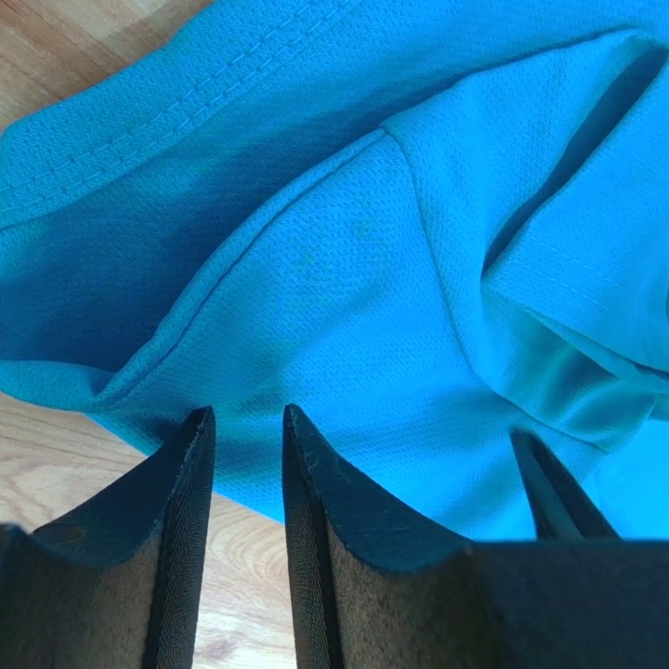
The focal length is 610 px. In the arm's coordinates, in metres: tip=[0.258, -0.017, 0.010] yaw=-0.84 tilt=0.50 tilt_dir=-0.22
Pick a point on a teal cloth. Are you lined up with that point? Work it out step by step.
Teal cloth: at (440, 219)
Going straight down, the gripper lands at: (243, 413)
Error right in the picture ≈ 0.046 m
Error up in the picture ≈ 0.046 m
Picture right, in the arm's axes = (cos(yaw), sin(yaw)) = (cos(-0.84), sin(-0.84)) = (0.667, -0.745)
Picture up, in the arm's axes = (-sin(yaw), cos(yaw)) = (0.745, 0.667)
Move = error right · picture right + error up · picture up = 0.046 · (0.667, -0.745) + 0.046 · (0.745, 0.667) = (0.065, -0.004) m
Target = tip + move = (0.258, -0.017) + (0.065, -0.004) = (0.323, -0.021) m
Length of the move = √(0.065² + (-0.004)²) = 0.065 m
Lined up (within 0.02 m)? 0.065 ≥ 0.02, so no
